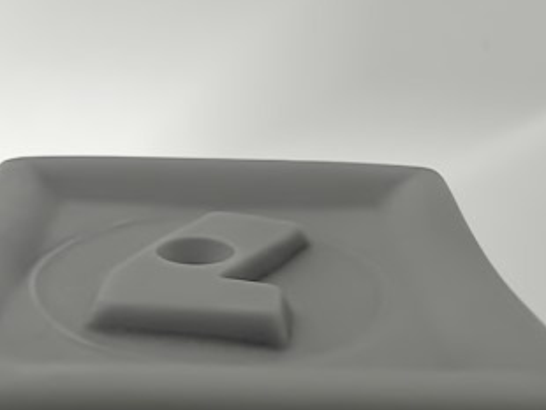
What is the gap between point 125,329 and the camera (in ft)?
0.264

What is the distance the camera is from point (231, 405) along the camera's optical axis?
7.1 centimetres

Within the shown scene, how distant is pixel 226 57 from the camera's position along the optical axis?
0.676 ft

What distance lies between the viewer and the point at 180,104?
0.686 ft

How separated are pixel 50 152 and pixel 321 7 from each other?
0.239ft

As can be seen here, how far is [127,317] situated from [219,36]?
13.3cm

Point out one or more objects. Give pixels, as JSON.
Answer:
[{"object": "grey cube", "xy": [212, 354]}]

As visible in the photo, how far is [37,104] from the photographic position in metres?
0.207

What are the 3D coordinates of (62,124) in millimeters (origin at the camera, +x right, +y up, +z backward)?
(-50, 19, -209)

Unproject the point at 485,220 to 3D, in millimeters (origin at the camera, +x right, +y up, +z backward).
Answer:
(52, -4, -223)

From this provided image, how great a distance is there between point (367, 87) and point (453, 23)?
24mm

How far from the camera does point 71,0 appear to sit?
0.654 feet

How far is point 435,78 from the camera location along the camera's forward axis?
0.210 meters

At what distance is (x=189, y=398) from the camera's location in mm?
71

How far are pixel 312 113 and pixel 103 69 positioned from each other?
5.0 cm
